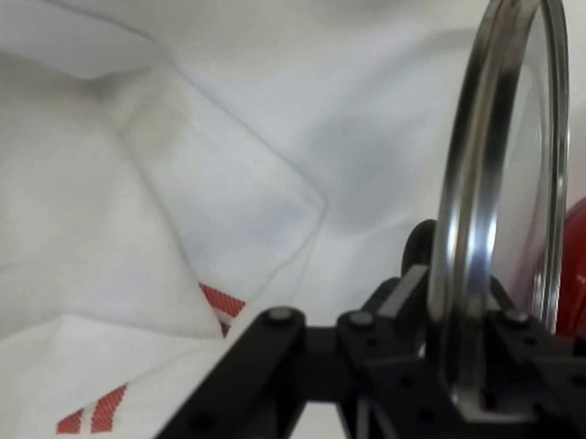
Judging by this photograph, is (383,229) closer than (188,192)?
No

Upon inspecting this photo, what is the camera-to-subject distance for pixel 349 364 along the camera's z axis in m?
0.11

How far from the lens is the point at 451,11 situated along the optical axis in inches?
9.70

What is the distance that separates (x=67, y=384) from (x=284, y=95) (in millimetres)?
149

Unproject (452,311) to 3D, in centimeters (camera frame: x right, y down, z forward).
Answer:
(3.9, 2.3, 12.6)

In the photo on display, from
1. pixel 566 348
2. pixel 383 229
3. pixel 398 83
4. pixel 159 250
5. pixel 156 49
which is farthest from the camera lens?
pixel 383 229

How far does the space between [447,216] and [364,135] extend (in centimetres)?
13.4

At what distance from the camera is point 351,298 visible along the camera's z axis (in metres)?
0.29

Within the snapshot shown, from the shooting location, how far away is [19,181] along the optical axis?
0.18 metres

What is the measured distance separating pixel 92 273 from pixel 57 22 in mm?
89

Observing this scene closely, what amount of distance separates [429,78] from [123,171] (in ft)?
0.49

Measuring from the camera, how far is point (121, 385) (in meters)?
0.24

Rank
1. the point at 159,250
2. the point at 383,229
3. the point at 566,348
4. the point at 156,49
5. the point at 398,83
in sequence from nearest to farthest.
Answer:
1. the point at 566,348
2. the point at 156,49
3. the point at 159,250
4. the point at 398,83
5. the point at 383,229

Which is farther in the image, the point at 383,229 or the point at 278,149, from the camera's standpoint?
the point at 383,229

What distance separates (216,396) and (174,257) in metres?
0.13

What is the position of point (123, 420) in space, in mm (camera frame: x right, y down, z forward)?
(-82, 97, 259)

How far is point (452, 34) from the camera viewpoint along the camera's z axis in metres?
0.25

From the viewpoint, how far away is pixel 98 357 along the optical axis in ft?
0.73

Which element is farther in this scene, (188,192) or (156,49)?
(188,192)

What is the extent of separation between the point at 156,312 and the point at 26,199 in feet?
0.22

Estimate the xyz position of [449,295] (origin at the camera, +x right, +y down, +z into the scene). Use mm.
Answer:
(38, 19, 126)

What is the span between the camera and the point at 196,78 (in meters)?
0.21

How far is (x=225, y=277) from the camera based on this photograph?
24.5 cm
